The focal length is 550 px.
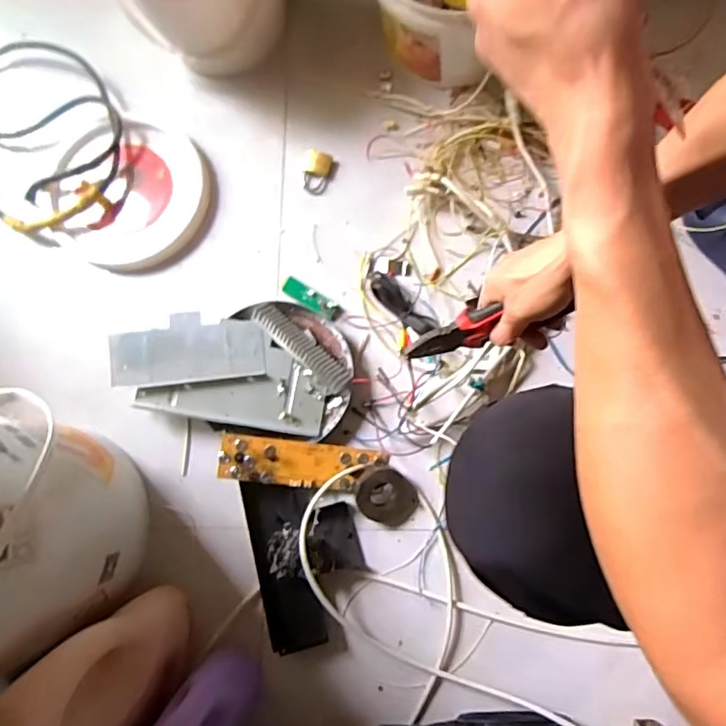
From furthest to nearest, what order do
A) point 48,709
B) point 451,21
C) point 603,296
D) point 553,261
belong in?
point 451,21 → point 48,709 → point 553,261 → point 603,296

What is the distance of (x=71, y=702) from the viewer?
1.661ft

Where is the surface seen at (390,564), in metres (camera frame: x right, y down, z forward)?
(0.036, 0.251, 0.693)

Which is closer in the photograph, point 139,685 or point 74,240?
point 139,685

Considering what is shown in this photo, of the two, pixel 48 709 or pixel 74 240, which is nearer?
pixel 48 709

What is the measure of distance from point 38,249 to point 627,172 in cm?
80.6

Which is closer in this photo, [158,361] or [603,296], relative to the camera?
[603,296]

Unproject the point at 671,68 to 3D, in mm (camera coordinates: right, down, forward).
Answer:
(443, -422, 756)

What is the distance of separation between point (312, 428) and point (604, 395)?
529mm

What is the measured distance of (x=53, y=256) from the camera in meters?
0.792

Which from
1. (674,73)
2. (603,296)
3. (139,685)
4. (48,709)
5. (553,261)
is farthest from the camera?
(674,73)

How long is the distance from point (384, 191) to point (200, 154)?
0.271 metres

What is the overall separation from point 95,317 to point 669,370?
750mm

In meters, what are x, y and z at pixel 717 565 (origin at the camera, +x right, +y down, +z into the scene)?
(0.132, 0.075, 0.197)

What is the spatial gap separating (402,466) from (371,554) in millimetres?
116

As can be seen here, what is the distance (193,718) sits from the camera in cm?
54.7

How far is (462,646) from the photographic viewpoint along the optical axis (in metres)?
0.672

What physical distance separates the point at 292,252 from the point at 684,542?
0.644 metres

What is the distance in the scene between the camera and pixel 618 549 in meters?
0.221

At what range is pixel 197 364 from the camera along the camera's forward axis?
721 mm

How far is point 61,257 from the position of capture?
2.596ft

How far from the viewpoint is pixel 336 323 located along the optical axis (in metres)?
0.748

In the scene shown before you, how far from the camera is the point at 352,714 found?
676mm
